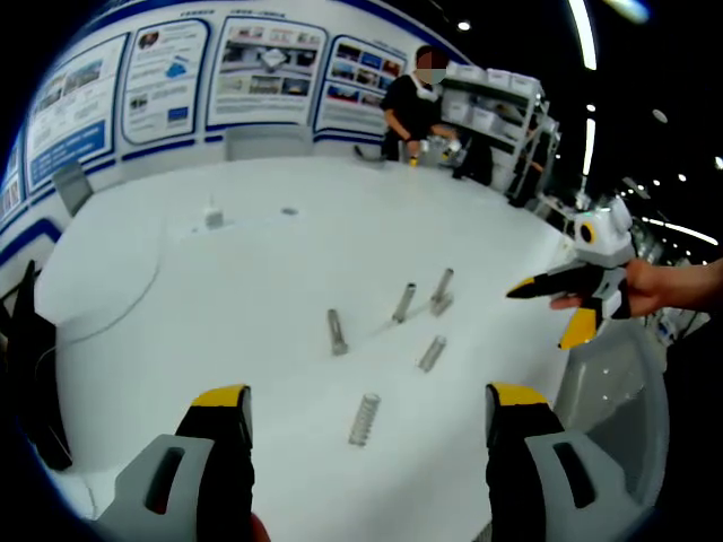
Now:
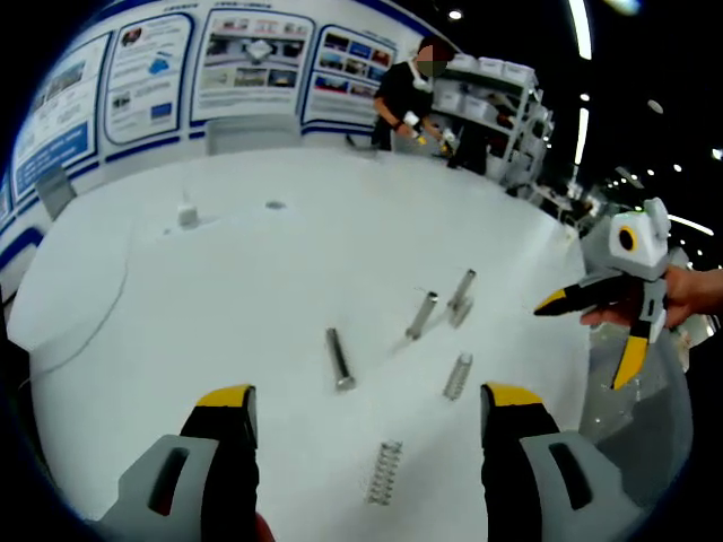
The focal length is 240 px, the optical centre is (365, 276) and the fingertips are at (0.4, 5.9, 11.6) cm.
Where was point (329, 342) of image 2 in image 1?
[329, 319]
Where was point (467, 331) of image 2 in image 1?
[447, 319]
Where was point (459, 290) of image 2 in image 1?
[440, 286]
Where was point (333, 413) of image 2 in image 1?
[329, 371]
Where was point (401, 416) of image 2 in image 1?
[382, 379]
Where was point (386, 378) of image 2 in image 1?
[373, 349]
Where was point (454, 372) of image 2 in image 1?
[430, 349]
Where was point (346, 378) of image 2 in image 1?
[341, 344]
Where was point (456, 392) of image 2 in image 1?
[430, 365]
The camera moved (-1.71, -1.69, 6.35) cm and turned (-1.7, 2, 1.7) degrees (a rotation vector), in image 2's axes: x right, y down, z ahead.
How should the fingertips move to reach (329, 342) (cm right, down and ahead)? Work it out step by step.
In image 1: (329, 319)
Lens distortion: small
Corrected for the turn = (329, 319) rotated by (1.7, -2, -1.7) degrees = (322, 313)
Parallax in y = 313 − 342 = -29 px
Pixels from centre = 313 − 276 = 37 px
Depth = (focal length × move down − pixels from centre × move ahead) / parallax = (240 × (-1.69) − 37 × 6.35) / (-29) = (-405.6 − 234.95) / (-29) = -640.55 / (-29) = 22.1 cm
Right of the camera ≈ -3.4 cm
Down from the camera ≈ 6.3 cm
From the fingertips = (right, down, depth) − fingertips = (-3.4, 6.3, 22.1) − (0.4, 5.9, 11.6) = (-3.8, 0.4, 10.5) cm
Would closing now pinch that exact spot? no
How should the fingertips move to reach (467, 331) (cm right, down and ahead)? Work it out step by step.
In image 1: (447, 319)
Lens distortion: too large to triangulate
Depth by eye ≈ 26.4 cm
Right of the camera ≈ 12.2 cm
Down from the camera ≈ 6.6 cm
From the fingertips = (right, down, depth) − fingertips = (12.2, 6.6, 26.4) − (0.4, 5.9, 11.6) = (11.8, 0.7, 14.8) cm
Would closing now pinch that exact spot? no
